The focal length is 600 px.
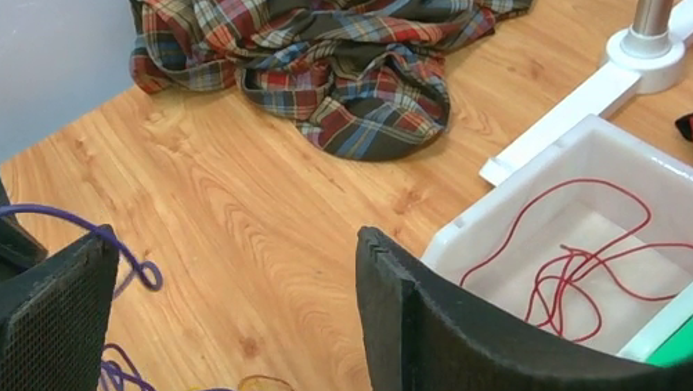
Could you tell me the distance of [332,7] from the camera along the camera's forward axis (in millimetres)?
561

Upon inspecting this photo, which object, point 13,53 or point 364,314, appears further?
point 13,53

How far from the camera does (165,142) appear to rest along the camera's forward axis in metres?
0.567

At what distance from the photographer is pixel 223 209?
19.94 inches

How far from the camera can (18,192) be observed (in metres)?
0.552

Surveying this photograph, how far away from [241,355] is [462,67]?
33.4 centimetres

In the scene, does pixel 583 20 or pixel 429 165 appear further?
pixel 583 20

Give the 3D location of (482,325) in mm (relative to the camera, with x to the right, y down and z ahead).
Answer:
(19, 19, 90)

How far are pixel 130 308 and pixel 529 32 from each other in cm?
44.3

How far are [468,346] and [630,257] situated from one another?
0.392 m

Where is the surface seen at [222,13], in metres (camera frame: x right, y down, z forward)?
(-0.115, -0.169, 0.531)

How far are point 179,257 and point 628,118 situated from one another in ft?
1.253

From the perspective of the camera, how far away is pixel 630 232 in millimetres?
434

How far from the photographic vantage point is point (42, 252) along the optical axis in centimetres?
14.6

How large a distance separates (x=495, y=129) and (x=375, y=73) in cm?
11.3

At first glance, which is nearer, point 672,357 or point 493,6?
point 672,357

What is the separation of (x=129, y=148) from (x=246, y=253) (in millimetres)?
188

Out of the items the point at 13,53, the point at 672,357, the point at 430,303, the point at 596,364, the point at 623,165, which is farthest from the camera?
the point at 13,53

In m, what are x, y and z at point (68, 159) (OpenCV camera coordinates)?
(-0.283, -0.036, 0.571)

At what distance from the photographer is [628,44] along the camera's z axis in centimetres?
51.4

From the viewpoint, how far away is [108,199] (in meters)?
0.530

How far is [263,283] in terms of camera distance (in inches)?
18.01

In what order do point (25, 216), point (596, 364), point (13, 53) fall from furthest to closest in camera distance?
point (13, 53) > point (25, 216) > point (596, 364)
